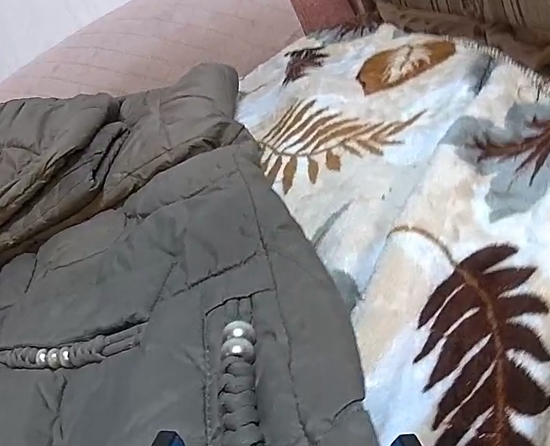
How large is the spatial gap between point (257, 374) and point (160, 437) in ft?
0.13

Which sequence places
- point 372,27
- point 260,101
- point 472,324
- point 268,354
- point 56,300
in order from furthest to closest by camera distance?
point 372,27 > point 260,101 > point 56,300 > point 472,324 > point 268,354

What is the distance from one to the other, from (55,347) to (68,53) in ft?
2.19

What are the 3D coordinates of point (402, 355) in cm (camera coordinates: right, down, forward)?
(4.9, 4.9, 16.1)

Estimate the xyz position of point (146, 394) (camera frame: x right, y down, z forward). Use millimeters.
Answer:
(-47, 61, 151)

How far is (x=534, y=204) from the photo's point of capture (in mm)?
204

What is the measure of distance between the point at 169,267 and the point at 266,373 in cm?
10.1

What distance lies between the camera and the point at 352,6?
738mm

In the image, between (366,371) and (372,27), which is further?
(372,27)

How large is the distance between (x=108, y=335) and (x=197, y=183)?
12.2cm

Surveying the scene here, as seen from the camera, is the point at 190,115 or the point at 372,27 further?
the point at 372,27

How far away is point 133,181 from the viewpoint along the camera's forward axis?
37.0 cm

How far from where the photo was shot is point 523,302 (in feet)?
0.53

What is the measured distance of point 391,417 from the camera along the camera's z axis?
149 mm

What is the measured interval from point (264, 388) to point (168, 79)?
26.45 inches

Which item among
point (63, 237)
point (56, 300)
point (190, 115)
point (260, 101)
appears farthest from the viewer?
point (260, 101)

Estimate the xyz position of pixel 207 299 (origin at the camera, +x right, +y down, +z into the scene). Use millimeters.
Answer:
(-27, 31, 181)

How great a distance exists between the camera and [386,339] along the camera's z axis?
161 mm

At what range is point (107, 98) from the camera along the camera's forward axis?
44.1 centimetres

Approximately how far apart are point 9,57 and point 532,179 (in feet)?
3.51

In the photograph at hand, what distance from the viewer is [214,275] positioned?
19.2 centimetres

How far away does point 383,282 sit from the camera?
0.590ft

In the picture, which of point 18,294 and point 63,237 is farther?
point 63,237
